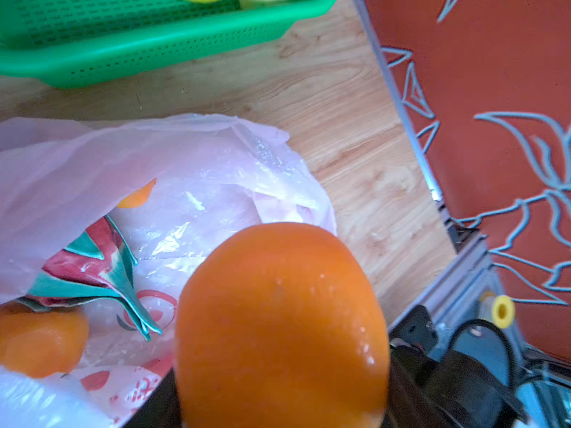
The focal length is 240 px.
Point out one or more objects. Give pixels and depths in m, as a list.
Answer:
- dragon fruit (89, 267): 0.192 m

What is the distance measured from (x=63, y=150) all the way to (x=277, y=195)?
162 mm

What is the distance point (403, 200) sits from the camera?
42.0cm

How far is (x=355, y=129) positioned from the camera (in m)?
0.39

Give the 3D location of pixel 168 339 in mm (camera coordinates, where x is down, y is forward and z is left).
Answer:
(127, 267, 128)

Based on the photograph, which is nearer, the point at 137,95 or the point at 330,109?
the point at 137,95

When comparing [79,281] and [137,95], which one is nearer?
[79,281]

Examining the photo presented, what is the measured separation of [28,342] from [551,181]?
64.6 cm

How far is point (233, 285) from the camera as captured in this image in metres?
0.07

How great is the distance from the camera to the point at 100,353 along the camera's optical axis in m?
0.25

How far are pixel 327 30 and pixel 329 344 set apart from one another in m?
0.44

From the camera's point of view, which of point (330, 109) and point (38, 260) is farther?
point (330, 109)

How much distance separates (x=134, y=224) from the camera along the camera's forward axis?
0.862 feet

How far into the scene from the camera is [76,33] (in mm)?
249

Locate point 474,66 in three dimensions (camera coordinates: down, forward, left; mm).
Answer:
(-224, 386, -306)

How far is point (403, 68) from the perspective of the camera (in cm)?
47.7

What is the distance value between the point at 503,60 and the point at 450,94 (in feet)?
0.27

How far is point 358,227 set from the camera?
0.38m
